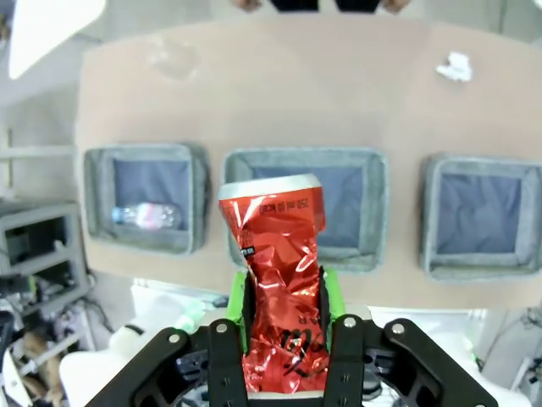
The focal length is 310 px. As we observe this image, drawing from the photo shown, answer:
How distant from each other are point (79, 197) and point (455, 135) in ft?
6.892

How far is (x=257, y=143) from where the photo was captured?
0.604 meters

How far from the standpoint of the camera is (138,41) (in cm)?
61.6

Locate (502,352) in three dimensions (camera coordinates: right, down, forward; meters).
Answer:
(1.434, 0.855, 1.374)

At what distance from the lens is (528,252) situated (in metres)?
0.489

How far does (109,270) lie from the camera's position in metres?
0.749

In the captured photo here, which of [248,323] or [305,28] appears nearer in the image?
[248,323]

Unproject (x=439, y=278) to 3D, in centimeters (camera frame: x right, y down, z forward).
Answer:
(30.7, 11.8, 49.6)

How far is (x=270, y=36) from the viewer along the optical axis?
556 millimetres

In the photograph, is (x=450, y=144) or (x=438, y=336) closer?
(x=450, y=144)

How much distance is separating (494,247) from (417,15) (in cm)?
128.6

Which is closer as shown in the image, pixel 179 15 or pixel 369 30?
pixel 369 30

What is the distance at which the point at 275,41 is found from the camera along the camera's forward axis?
55.6 cm

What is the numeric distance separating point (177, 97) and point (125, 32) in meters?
1.467

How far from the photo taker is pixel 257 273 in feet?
0.463

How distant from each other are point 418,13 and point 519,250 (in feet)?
4.265

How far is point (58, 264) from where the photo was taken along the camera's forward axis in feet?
5.687

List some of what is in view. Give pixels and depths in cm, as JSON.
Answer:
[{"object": "red can", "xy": [281, 280], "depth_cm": 14.1}]
